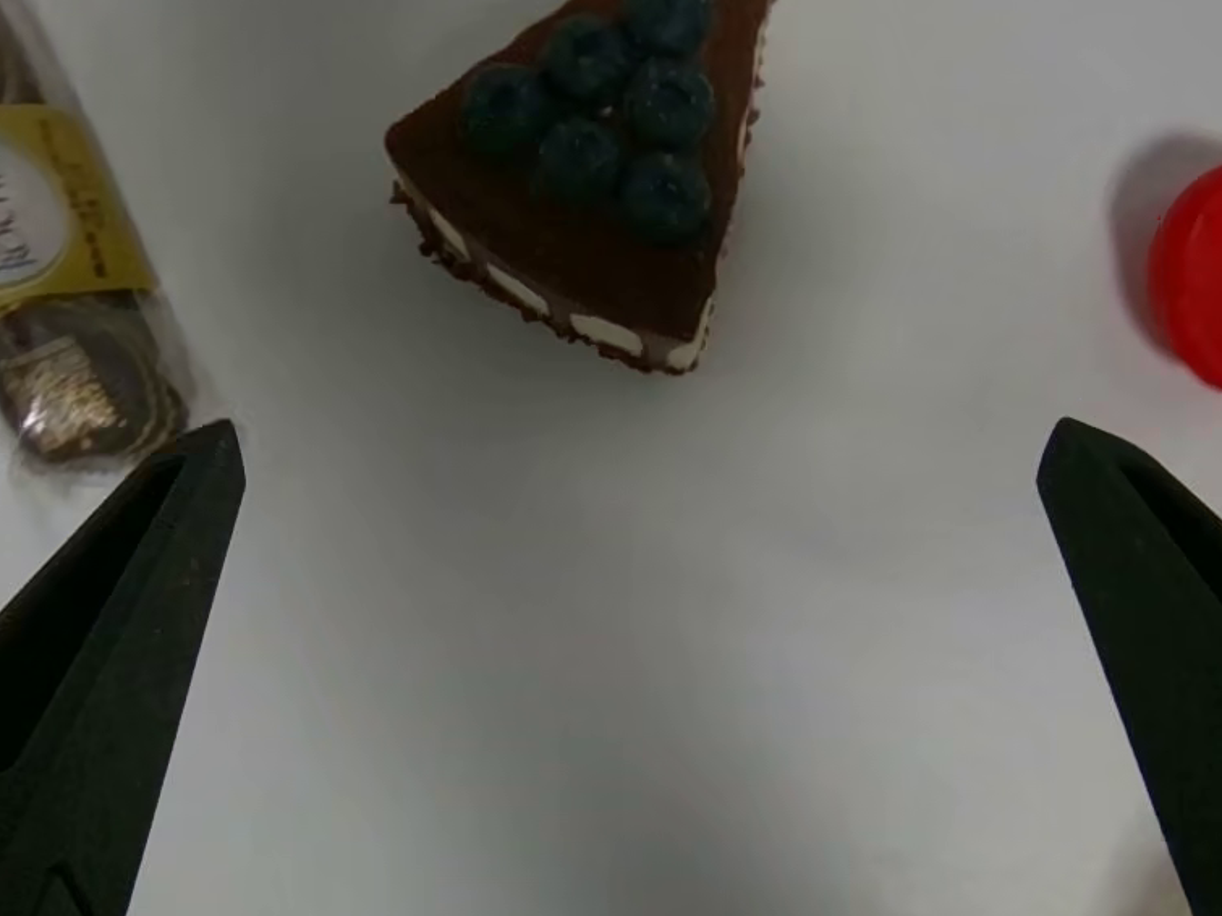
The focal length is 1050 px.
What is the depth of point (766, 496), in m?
0.237
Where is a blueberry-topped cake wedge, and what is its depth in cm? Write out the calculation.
Pixel: (572, 154)
Edges: (454, 84), (747, 146)
Size in pixels = √((747 − 454)² + (146 − 84)²) = 299 px
Physical size ≈ 5.4 cm
Depth = focal length × physical size ÷ size in pixels = 1050 × 5.4 ÷ 299 = 19.0 cm
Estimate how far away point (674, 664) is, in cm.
24.1
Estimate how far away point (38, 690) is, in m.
0.084
